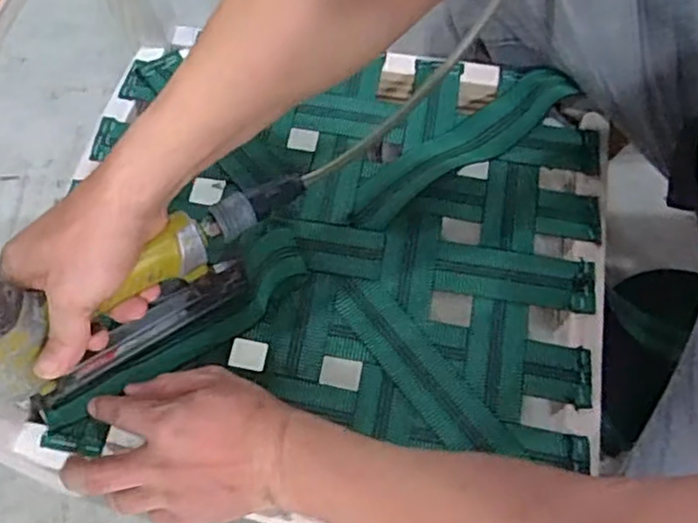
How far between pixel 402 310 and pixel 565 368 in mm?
134

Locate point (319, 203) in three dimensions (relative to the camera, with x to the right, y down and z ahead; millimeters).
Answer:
(-26, -51, 595)

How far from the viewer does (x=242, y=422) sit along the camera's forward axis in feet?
1.50

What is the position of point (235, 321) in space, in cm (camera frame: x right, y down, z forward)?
(-9.1, 4.8, 54.9)

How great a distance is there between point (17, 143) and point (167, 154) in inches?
31.30

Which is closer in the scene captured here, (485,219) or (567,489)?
(567,489)

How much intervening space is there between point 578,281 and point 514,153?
129mm

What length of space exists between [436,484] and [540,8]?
45.5cm

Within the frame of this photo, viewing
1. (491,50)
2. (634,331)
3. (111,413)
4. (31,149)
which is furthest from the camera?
(31,149)

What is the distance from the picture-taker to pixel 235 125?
403 mm

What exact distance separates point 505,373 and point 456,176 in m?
0.18

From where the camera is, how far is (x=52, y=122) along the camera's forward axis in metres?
1.10

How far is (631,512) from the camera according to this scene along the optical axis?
1.009 feet

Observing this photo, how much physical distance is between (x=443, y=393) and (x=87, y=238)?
0.29 metres

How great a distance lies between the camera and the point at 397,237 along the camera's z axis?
58.5cm

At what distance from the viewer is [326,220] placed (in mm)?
589

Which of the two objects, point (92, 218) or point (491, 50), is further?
point (491, 50)

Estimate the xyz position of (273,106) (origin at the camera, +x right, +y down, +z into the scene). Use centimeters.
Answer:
(-4.6, -9.4, 41.0)

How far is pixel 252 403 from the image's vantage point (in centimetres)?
46.8

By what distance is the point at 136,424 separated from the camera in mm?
465

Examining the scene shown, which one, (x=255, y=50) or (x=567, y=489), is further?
(x=255, y=50)

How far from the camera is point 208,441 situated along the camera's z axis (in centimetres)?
45.1

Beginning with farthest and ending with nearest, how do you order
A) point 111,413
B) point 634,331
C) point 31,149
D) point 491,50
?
point 31,149 → point 634,331 → point 491,50 → point 111,413
